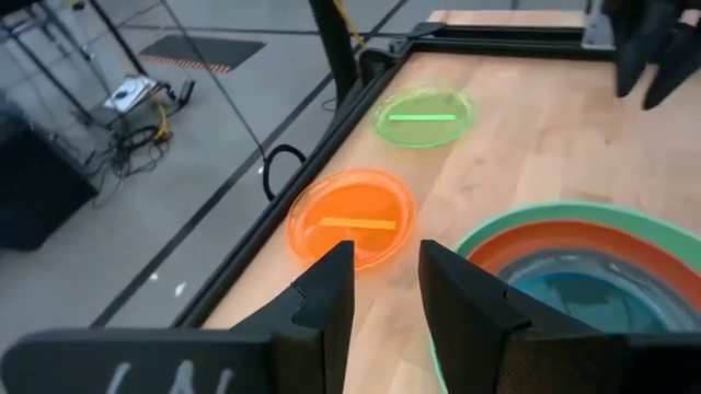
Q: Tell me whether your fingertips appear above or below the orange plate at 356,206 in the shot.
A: below
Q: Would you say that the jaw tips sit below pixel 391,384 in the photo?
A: no
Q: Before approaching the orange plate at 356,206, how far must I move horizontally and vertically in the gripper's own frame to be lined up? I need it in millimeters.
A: 8 mm left, 105 mm down
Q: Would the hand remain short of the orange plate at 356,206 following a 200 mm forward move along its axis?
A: yes
